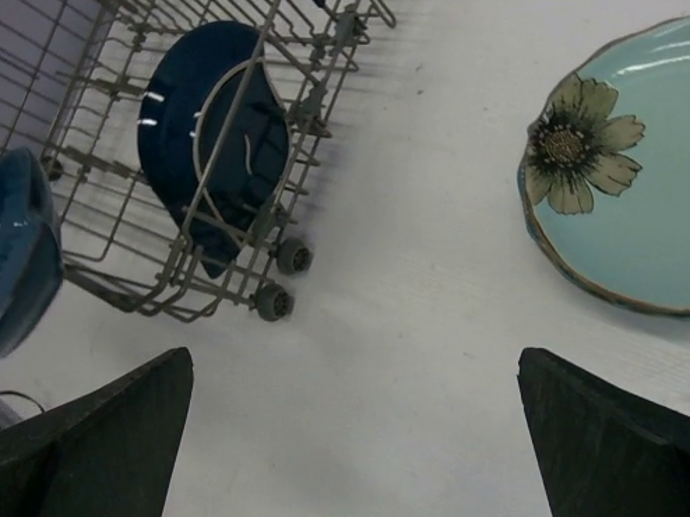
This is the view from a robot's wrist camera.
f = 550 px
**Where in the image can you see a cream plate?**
No cream plate in this image.

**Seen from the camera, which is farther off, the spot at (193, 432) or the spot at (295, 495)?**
The spot at (193, 432).

